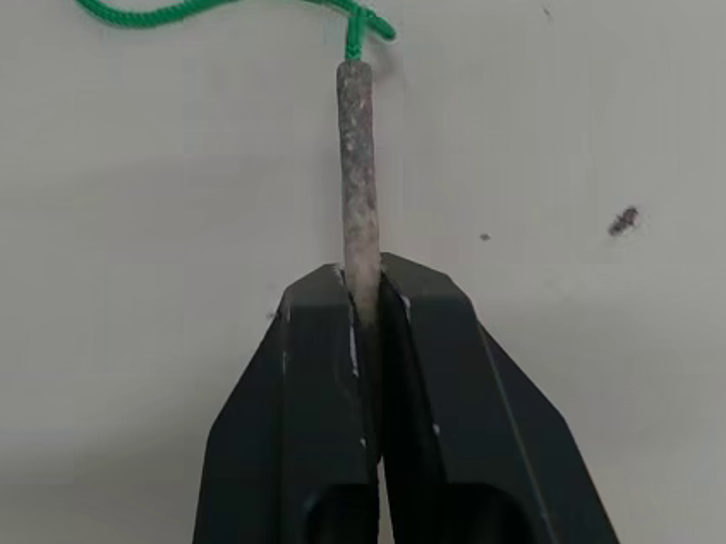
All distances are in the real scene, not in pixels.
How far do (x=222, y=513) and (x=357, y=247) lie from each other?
0.042 meters

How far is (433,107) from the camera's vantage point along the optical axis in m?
0.122

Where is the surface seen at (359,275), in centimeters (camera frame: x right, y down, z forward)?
(-0.1, 0.0, 8.9)

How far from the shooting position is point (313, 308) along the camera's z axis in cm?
7.8

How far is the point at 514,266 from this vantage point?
12.0cm

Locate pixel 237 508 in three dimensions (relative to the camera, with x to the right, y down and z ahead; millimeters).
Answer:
(-12, 22, 63)

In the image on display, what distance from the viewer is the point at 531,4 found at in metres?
0.129

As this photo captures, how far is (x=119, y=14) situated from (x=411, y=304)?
89 millimetres

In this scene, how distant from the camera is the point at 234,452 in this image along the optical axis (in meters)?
0.066

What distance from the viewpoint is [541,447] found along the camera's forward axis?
0.220 feet

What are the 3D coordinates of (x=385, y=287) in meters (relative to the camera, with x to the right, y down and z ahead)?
(0.003, 0.002, 0.086)

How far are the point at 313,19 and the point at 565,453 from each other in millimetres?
95

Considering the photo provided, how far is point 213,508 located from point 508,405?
0.030 metres

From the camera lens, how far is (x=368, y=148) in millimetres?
97

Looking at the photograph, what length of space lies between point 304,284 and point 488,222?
0.154 feet

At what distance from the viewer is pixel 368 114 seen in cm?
9.9

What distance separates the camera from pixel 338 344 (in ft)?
0.237
